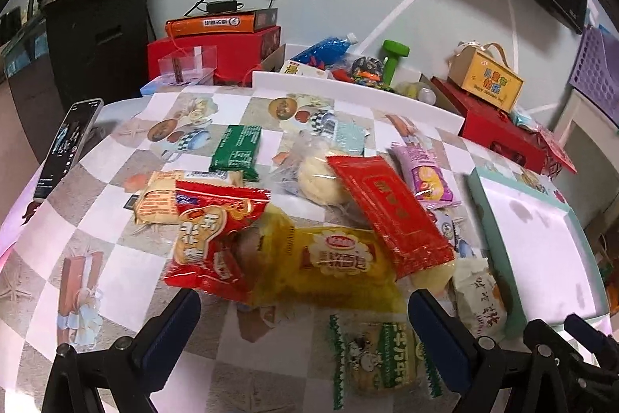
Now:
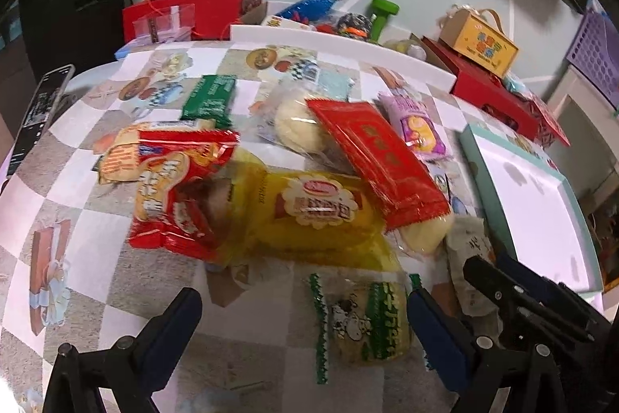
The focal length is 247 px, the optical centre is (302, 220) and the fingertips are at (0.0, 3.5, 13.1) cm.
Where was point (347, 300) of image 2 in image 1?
[362, 338]
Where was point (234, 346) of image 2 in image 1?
[260, 376]
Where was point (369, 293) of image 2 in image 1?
[380, 332]
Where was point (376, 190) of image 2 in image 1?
[388, 242]
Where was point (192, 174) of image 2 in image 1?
[229, 227]
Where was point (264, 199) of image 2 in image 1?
[292, 251]
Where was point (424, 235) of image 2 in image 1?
[431, 279]
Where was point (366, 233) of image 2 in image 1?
[379, 281]
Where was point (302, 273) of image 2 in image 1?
[323, 315]
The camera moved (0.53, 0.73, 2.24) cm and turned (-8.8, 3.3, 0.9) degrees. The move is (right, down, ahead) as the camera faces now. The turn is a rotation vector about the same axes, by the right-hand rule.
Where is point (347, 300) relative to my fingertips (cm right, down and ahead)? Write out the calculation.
Same point in image 1: (362, 338)
Lens distortion: too large to triangulate
Depth by eye ≈ 12.6 cm
Right of the camera ≈ 2.4 cm
Down from the camera ≈ 4.3 cm
From the fingertips = (right, down, depth) − fingertips = (2.4, 4.3, 12.6) − (0.0, 3.5, 13.1) = (2.4, 0.8, -0.5) cm
Would closing now pinch that exact spot? maybe
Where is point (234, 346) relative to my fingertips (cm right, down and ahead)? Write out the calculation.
Same point in image 1: (260, 376)
Lens distortion: too large to triangulate
Depth by eye ≈ 12.5 cm
Right of the camera ≈ -3.9 cm
Down from the camera ≈ 7.2 cm
From the fingertips = (right, down, depth) − fingertips = (-3.9, 7.2, 12.5) − (0.0, 3.5, 13.1) = (-3.9, 3.7, -0.6) cm
Would closing now pinch that exact spot? no
